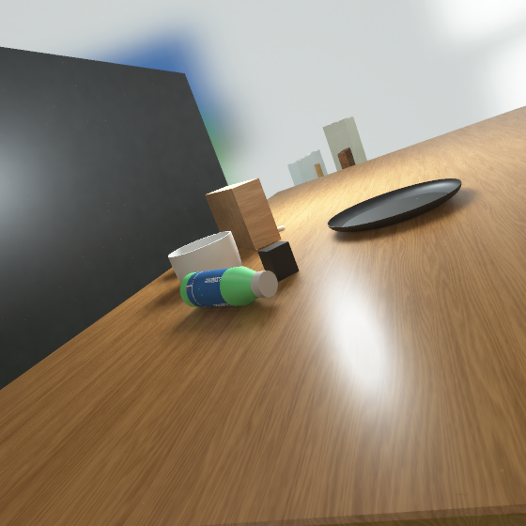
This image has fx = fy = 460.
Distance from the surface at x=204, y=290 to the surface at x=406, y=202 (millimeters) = 383
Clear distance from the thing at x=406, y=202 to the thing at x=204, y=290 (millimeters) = 181
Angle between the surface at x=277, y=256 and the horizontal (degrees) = 90
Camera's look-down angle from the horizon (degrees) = 12
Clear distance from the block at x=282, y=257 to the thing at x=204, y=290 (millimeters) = 39
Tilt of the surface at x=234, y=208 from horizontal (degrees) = 89
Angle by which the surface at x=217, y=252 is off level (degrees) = 89
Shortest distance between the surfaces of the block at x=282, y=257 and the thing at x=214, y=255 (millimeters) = 139
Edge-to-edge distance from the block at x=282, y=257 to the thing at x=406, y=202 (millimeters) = 107
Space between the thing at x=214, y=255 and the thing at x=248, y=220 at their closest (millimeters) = 51
